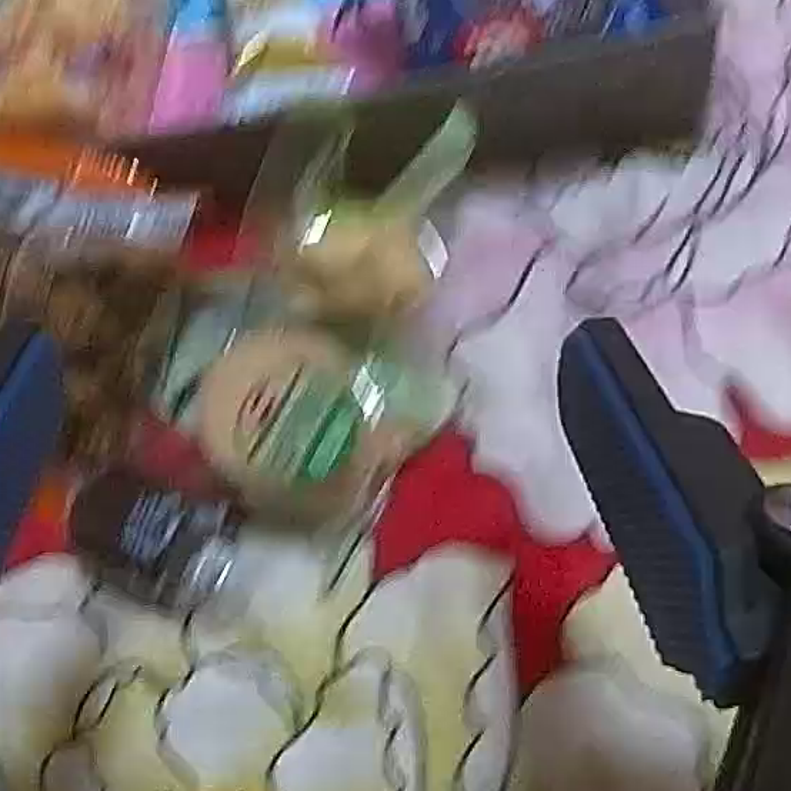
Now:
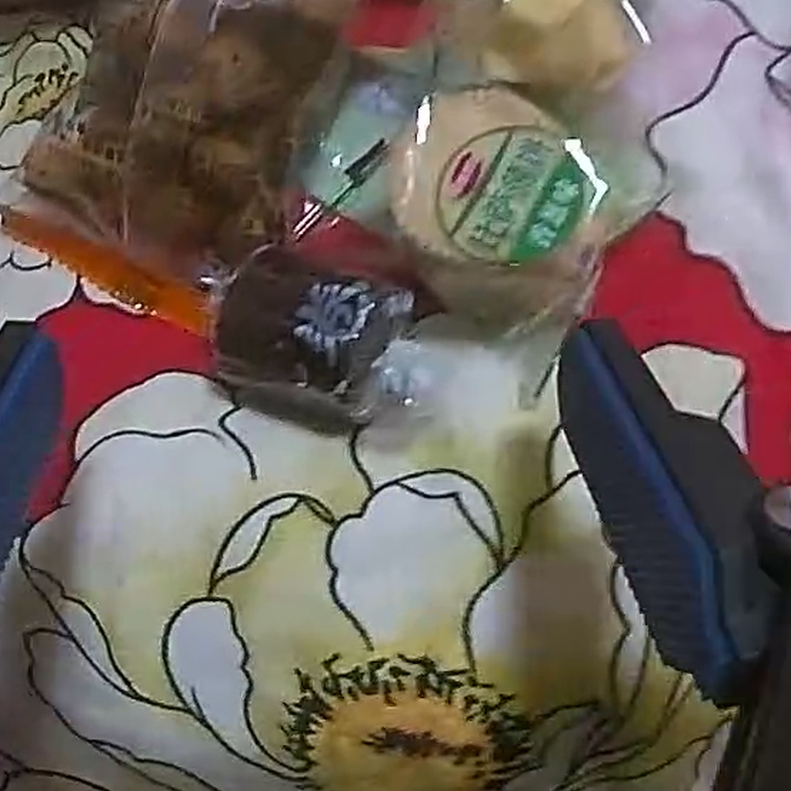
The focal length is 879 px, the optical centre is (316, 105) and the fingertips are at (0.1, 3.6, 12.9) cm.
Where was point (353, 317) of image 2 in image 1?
[164, 530]
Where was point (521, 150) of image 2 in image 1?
[309, 384]
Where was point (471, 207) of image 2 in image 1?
[264, 437]
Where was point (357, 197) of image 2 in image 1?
[182, 421]
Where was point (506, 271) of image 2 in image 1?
[297, 491]
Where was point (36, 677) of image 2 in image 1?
out of view
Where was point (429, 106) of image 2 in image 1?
[233, 345]
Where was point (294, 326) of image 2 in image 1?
[120, 537]
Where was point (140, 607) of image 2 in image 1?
[20, 751]
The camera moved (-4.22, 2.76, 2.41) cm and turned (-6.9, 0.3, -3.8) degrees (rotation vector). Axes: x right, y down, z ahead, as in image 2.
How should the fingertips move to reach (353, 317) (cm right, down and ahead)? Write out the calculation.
Same point in image 1: (164, 530)
Lens distortion: too large to triangulate
Depth ≈ 14.3 cm
Right of the camera = (x - centre x) × depth / focal length = (353 - 316) × 14.3 / 879 = 0.6 cm
Down from the camera = (y - centre y) × depth / focal length = (317 - 105) × 14.3 / 879 = 3.4 cm
From the fingertips = (right, down, depth) - fingertips = (0.6, 3.4, 14.3) - (0.1, 3.6, 12.9) = (0.5, -0.2, 1.4) cm
Between the fingers? maybe
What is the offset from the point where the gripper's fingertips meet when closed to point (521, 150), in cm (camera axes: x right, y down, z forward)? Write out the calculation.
Same point in image 1: (309, 384)
Lens distortion: small
Without the rotation = (309, 384) rotated by (6.9, -0.3, 3.8) degrees = (290, 270)
Disparity in x = 290 - 521 = -231 px
Pixels from centre = 290 - 316 = -26 px
Depth = (focal length × move right - pixels from centre × move ahead) / disparity = (879 × (-4.22) - (-26) × 2.41) / (-231) = (-3709.38 - (-62.66)) / (-231) = -3646.72 / (-231) = 15.8 cm
Right of the camera = (x - centre x) × depth / focal length = (521 - 316) × 15.8 / 879 = 3.7 cm
Down from the camera = (y - centre y) × depth / focal length = (150 - 105) × 15.8 / 879 = 0.8 cm
From the fingertips = (right, down, depth) - fingertips = (3.7, 0.8, 15.8) - (0.1, 3.6, 12.9) = (3.6, -2.8, 2.9) cm
Between the fingers? no
